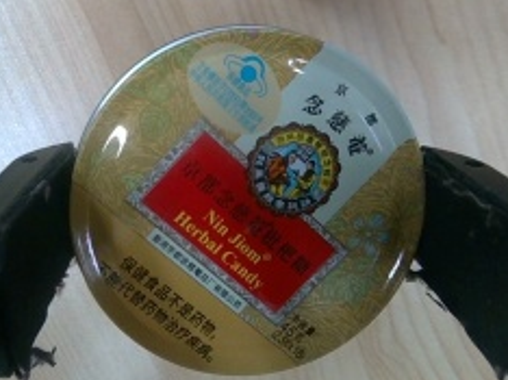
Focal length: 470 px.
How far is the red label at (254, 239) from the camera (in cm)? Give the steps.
True span ~ 3.3 cm
Endpoints: (171, 164), (305, 285)
Span in pixels = sqrt((305 - 171)**2 + (285 - 164)**2) = 181 px
Distance = focal length * true span / span in pixels = 470 * 3.3 / 181 = 8.6 cm
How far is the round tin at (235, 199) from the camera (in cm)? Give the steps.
True span ~ 6.4 cm
Endpoints: (72, 199), (422, 199)
Span in pixels = 422 - 72 = 350 px
Distance = focal length * true span / span in pixels = 470 * 6.4 / 350 = 8.6 cm
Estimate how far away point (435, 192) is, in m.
0.09
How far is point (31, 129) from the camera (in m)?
0.20
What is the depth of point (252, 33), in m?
0.08
